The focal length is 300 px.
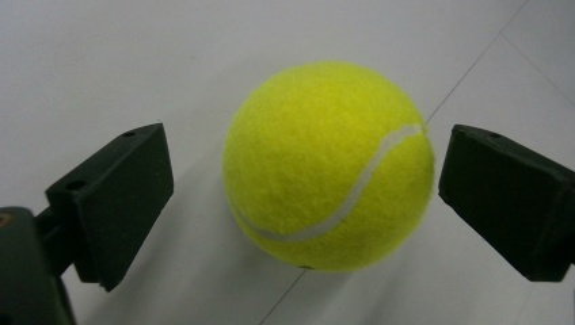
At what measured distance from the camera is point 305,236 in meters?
0.07

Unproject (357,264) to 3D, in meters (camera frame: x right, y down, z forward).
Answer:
(0.019, 0.028, 0.080)

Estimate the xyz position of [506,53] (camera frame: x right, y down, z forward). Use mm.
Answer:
(135, -68, 180)

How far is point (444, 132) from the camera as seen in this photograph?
154mm

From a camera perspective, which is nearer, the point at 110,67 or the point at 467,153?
the point at 467,153

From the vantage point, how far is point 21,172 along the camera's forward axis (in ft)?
0.34

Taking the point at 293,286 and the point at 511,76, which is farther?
the point at 511,76

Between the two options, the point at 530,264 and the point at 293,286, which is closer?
the point at 530,264

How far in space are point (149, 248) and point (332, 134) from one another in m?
0.08

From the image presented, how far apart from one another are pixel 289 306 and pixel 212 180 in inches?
2.29

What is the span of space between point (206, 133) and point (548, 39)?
8.98 inches

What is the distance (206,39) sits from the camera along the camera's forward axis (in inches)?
5.26

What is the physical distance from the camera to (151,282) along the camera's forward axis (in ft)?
0.35

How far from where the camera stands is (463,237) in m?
0.14

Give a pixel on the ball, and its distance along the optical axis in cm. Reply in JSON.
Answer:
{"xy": [328, 165], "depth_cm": 6.6}

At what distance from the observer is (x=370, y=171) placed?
6.7 cm

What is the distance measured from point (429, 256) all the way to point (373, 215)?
85mm

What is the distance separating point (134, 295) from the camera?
0.338 feet
